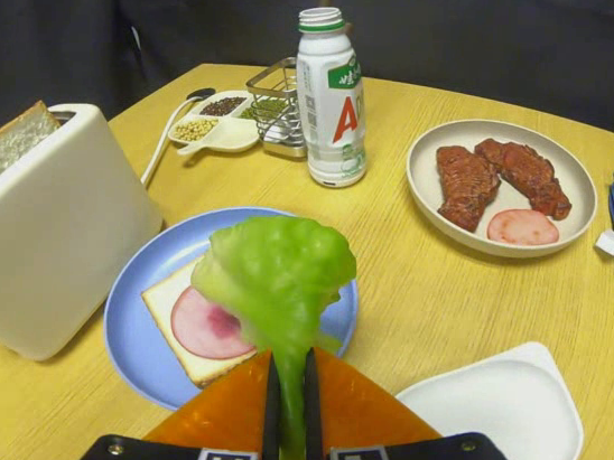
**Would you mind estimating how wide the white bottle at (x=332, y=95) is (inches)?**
2.3 inches.

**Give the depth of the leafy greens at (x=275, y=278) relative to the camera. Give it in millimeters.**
152 millimeters.

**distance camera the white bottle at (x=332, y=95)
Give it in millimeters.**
305 millimeters.

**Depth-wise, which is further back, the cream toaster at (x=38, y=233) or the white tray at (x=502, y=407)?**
The cream toaster.

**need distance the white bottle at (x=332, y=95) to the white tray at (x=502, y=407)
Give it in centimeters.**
31.4 centimeters.

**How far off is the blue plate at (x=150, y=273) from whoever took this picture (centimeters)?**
30.4 centimeters.

